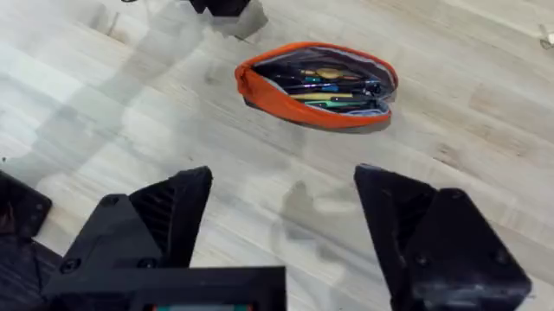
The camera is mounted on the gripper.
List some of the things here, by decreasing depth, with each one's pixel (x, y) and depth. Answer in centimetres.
1. pen: [327, 104], 45.9 cm
2. pen: [316, 96], 45.7 cm
3. orange pencil case: [318, 84], 45.4 cm

